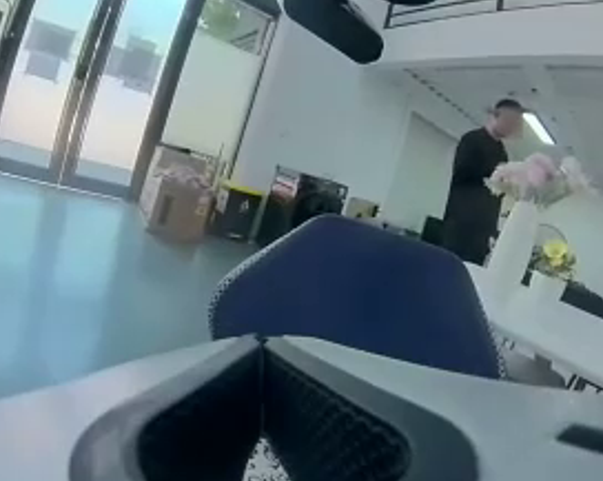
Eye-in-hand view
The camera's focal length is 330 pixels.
How far does point (411, 176) lie from the point of view of this shot? Answer in a sentence.
The camera is 4.94 m from point (411, 176).

Looking at this photo, what's the depth of point (322, 200)? Answer in a sentence.
I'd estimate 3.11 m.

Tell which is farther away: point (417, 280) or point (298, 118). Answer in a sentence.
Point (298, 118) is further.

Tell me the distance from the viewpoint to point (240, 85). Tell me briefly.
Maybe 3.24 m.

Please report the distance between the lens and point (342, 127). Tell me briefly.
Close to 3.89 m.

From the camera, how far is point (36, 145)? Tell me briefly.
2.35 m.

Point (411, 176) to point (298, 118), how far? Tell me briefly.
Close to 2.24 m.

Distance between point (342, 127) and point (322, 200) please
Answer in a sentence.
They're about 1.30 m apart.

